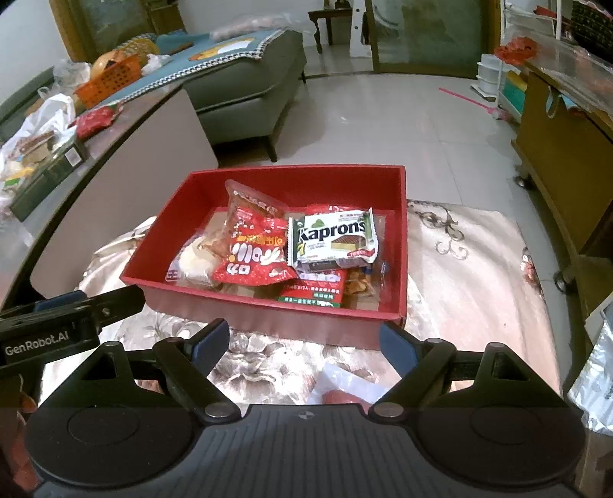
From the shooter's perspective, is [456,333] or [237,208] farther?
[237,208]

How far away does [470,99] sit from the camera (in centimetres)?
106.0

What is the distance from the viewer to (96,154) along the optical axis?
385 mm

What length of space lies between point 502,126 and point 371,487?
1304 mm

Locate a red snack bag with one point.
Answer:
(254, 247)

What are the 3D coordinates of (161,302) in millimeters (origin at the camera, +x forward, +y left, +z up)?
(270, 150, -44)

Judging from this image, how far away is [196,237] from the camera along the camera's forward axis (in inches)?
14.49

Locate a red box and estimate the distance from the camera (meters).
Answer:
(267,318), 0.230 meters

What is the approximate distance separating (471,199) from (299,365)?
0.69 meters

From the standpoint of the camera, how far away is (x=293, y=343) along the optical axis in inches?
10.22

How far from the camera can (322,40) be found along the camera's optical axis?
2.09 meters

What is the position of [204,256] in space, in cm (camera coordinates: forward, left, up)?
(29.0, 10.8, 0.4)

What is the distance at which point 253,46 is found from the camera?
2.017 ft

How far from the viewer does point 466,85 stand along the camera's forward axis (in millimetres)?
1174

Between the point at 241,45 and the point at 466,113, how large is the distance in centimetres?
93.8

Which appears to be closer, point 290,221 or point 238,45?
point 290,221

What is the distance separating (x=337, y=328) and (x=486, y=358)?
5.94 inches

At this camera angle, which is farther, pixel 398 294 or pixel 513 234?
pixel 513 234

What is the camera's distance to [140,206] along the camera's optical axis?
19.56 inches
